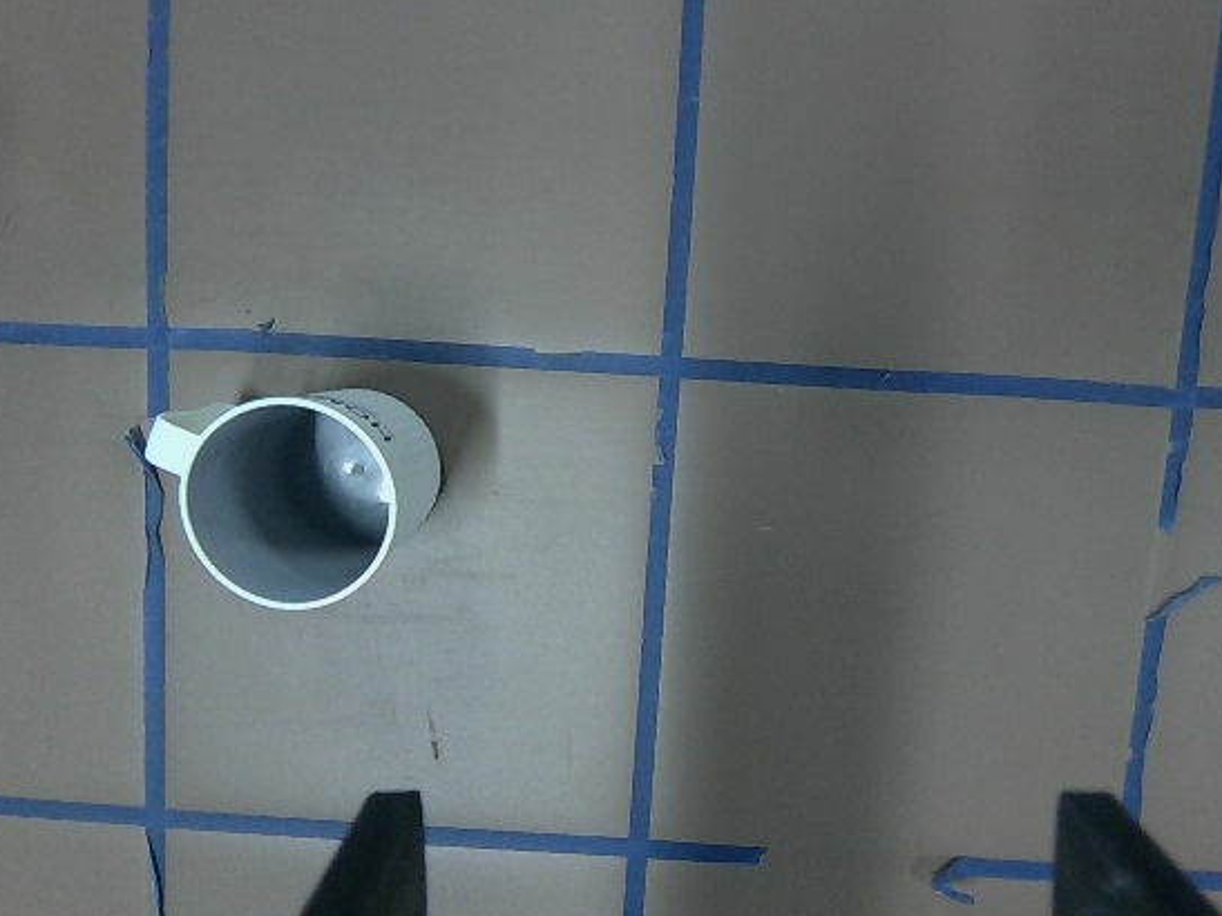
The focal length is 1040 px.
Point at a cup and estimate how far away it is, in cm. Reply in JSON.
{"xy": [300, 488], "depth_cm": 49.2}
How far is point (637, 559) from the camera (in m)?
0.496
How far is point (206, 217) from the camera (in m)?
0.478
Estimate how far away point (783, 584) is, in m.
0.497
